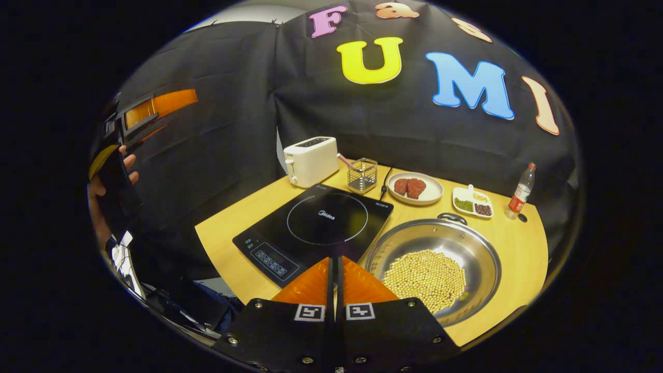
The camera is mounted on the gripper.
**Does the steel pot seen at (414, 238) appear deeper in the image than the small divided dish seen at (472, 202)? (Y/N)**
N.

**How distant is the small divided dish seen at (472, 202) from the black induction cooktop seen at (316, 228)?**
52.0 centimetres.

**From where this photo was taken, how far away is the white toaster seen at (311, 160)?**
55.7 centimetres.

